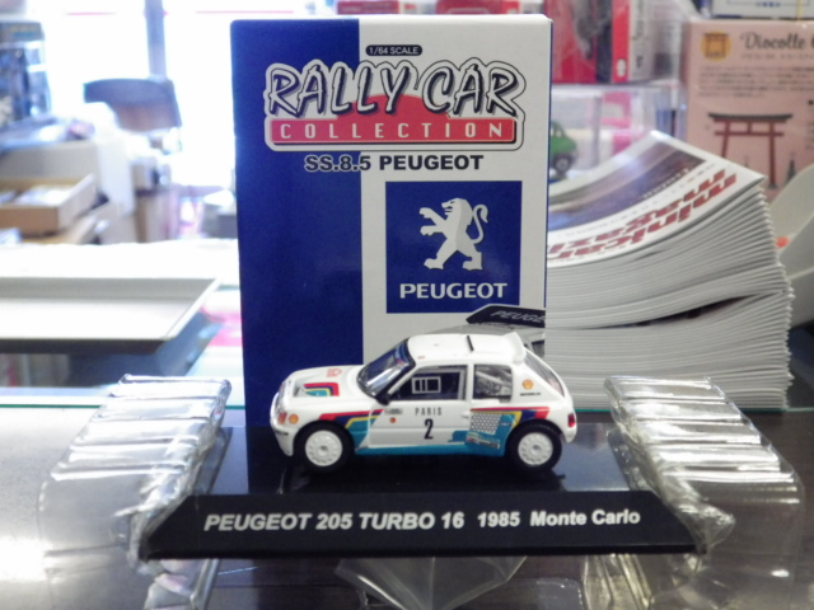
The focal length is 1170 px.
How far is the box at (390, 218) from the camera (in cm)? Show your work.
Edge pixels: (265, 20), (265, 424)
True size ~ 9.4 cm
Apparent size = 424 - 20 = 404 px
Depth = focal length * true size / apparent size = 1170 * 9.4 / 404 = 27.2 cm
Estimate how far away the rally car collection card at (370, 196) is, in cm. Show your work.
Edge pixels: (265, 20), (265, 425)
True size ~ 9.5 cm
Apparent size = 425 - 20 = 405 px
Depth = focal length * true size / apparent size = 1170 * 9.5 / 405 = 27.4 cm
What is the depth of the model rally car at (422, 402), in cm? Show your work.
Edge pixels: (271, 402), (574, 404)
True size ~ 6.0 cm
Apparent size = sqrt((574 - 271)**2 + (404 - 402)**2) = 303 px
Depth = focal length * true size / apparent size = 1170 * 6.0 / 303 = 23.2 cm
